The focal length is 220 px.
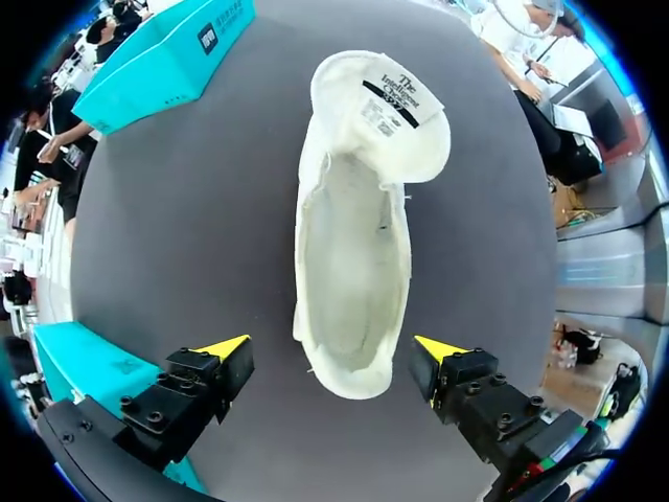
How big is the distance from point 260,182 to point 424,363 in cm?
23.5

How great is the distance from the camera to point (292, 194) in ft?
0.769

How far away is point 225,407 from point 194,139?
12.58 inches

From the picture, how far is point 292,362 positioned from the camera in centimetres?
21.9

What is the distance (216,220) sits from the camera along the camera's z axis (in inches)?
9.00

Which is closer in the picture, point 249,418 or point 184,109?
point 249,418

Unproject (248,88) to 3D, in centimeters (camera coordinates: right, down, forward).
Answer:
(-12.8, -25.5, 24.6)

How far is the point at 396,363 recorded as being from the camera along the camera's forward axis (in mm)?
223

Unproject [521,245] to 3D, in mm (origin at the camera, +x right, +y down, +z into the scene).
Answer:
(283, -16, 243)

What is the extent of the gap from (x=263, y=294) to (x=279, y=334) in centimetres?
4.6

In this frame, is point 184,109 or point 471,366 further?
point 184,109

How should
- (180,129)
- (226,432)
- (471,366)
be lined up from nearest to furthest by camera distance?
(471,366) → (226,432) → (180,129)

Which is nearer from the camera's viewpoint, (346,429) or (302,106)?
(346,429)

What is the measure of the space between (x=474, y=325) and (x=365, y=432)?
0.194 meters

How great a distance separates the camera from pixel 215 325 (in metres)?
0.219

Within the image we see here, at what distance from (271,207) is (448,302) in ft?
0.758

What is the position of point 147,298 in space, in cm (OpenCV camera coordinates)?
(-24.8, 5.7, 21.6)

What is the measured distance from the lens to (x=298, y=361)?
22.0 centimetres

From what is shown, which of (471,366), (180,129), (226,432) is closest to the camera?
(471,366)

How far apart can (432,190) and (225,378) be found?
269 mm

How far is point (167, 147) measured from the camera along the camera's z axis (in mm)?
234

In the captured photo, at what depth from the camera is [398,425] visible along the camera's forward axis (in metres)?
0.216

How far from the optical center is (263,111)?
0.243 m
